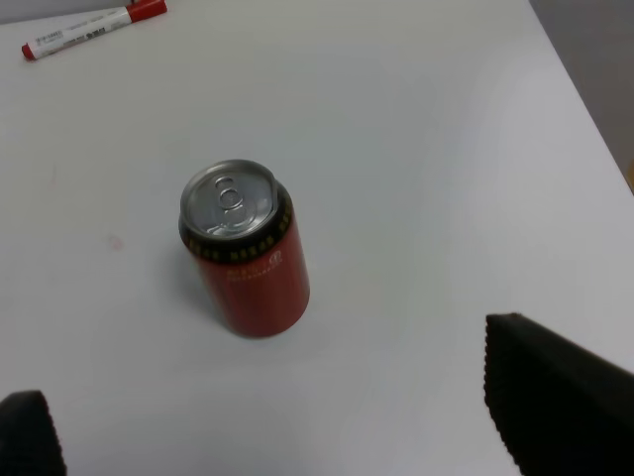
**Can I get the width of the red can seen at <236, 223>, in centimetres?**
5.2

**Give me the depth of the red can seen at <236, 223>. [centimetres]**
27.5

